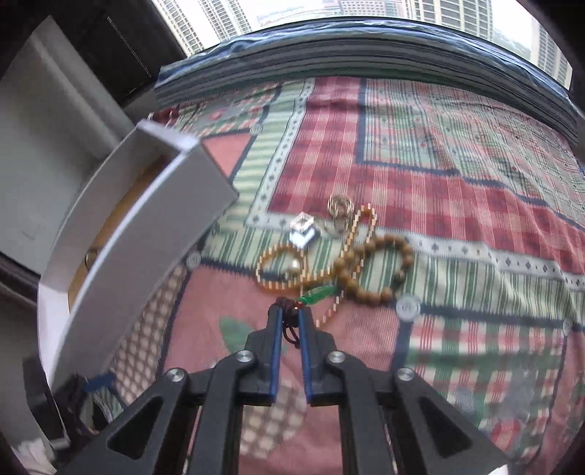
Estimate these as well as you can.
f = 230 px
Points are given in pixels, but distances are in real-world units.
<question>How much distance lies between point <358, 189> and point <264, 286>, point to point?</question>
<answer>Approximately 5.9 in.</answer>
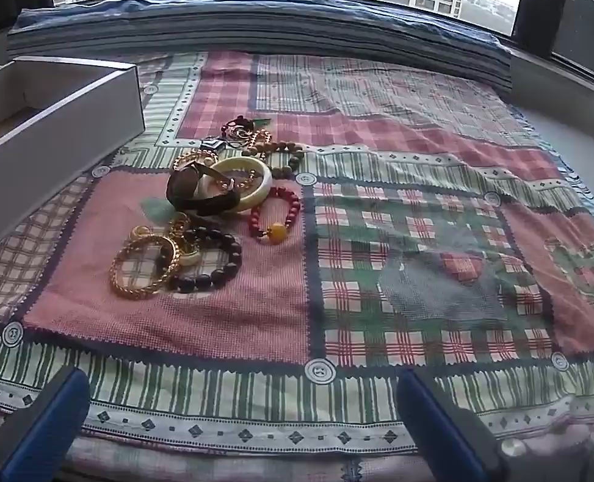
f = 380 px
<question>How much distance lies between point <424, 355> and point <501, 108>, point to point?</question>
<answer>Approximately 24.6 in.</answer>
